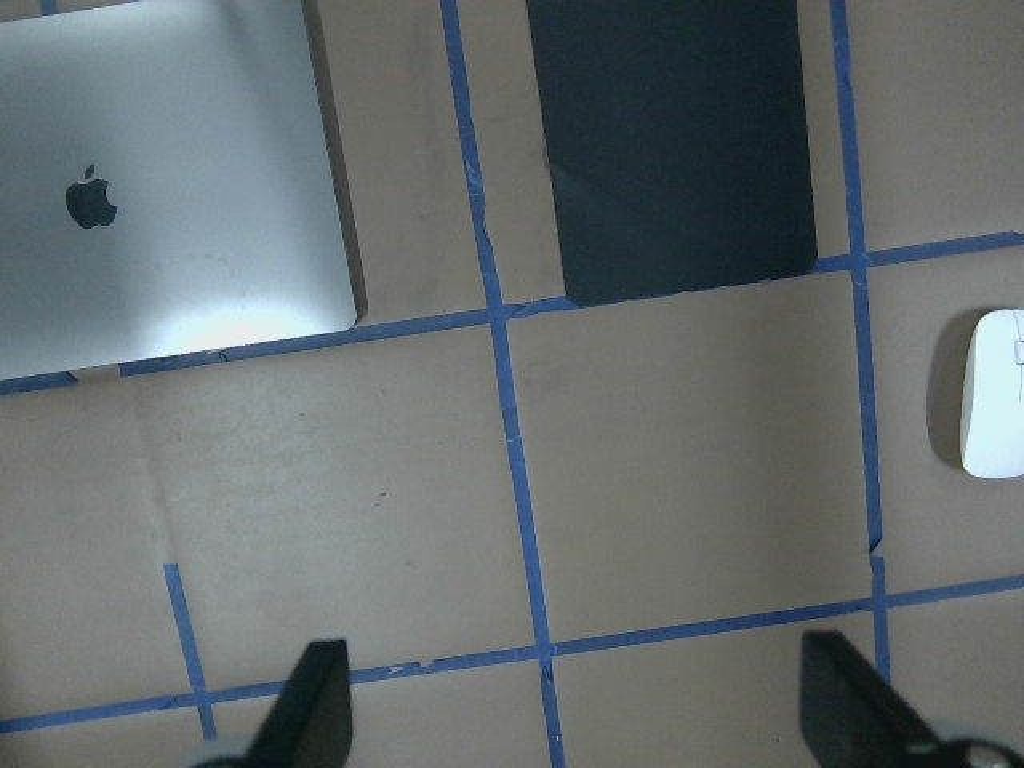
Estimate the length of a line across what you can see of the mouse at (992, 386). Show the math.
Actual span ~ 10.8 cm
Endpoints: (992, 312), (992, 477)
Span in pixels = 477 - 312 = 165 px
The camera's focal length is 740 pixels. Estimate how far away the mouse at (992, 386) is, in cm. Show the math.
Depth = focal length * actual span / span in pixels = 740 * 10.8 / 165 = 48.4 cm
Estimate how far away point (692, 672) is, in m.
0.518
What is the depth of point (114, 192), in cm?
45.4
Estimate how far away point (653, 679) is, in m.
0.519
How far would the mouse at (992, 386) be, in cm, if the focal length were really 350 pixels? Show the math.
Depth = focal length * actual span / span in pixels = 350 * 10.8 / 165 = 22.9 cm
